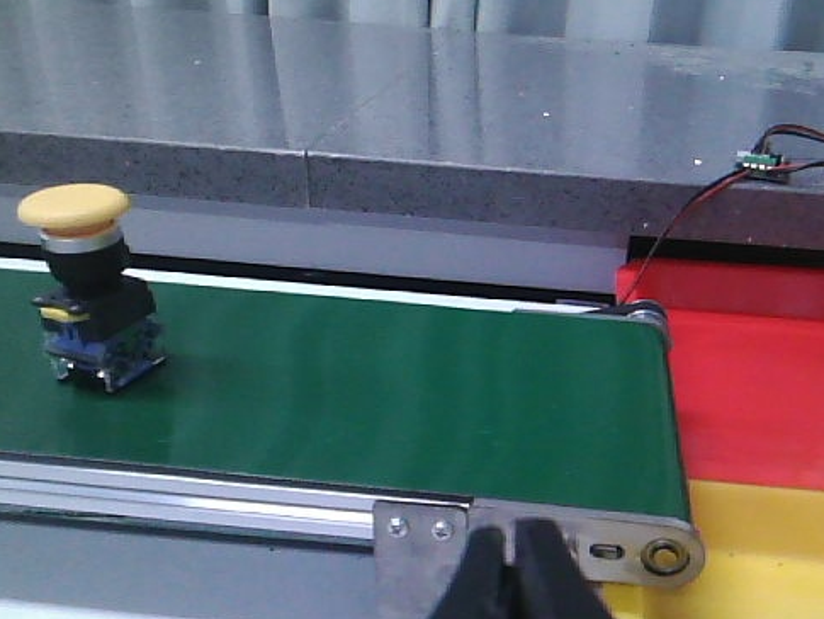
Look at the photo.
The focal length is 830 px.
Input: how far is the green conveyor belt away from the gripper tips
In m, please. Just the number.
Output: 0.227
Input: Measure how far the yellow button at (79, 210) is from the gripper's fingertips. In m, please. Just the number.
Output: 0.263
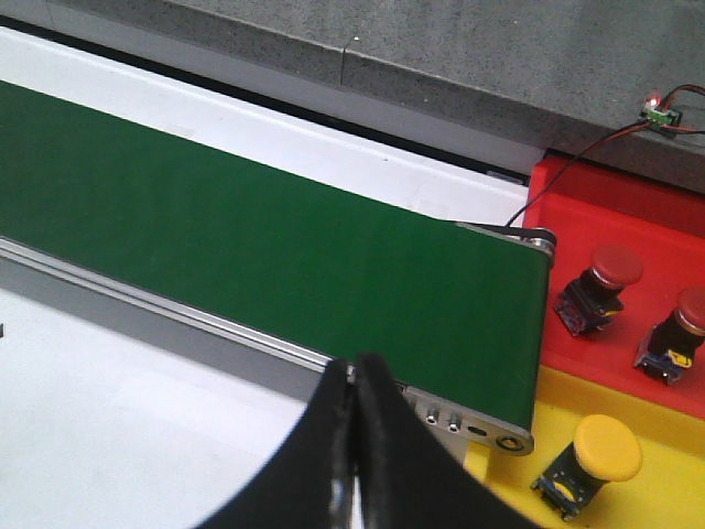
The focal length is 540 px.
Input: how far is the yellow button away from the gripper tips
In m, please. Just the number.
Output: 0.251
Input: Measure how far the yellow tray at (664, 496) is from the gripper's fingertips. In m, please. Just the number.
Output: 0.357
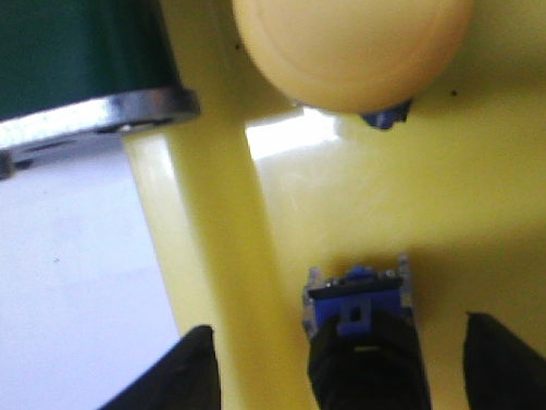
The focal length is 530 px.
Input: how far is the yellow tray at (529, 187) away from the gripper tips
In m, please. Just the number.
Output: 0.084
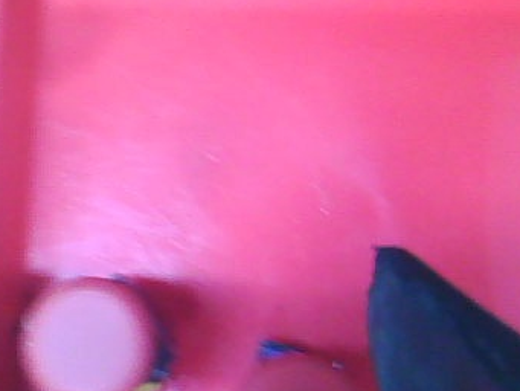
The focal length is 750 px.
Input: how far is the red tray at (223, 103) away from the gripper tips
In m, please. Just the number.
Output: 0.196
